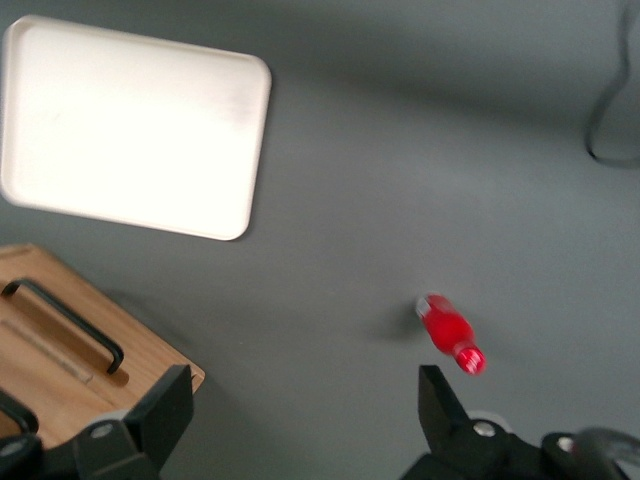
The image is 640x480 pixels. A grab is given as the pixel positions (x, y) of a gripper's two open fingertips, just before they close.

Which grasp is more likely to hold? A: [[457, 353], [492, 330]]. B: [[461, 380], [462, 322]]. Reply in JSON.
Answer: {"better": "B", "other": "finger_hits_object"}

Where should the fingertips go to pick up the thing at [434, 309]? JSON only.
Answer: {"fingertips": [[444, 359], [480, 338]]}

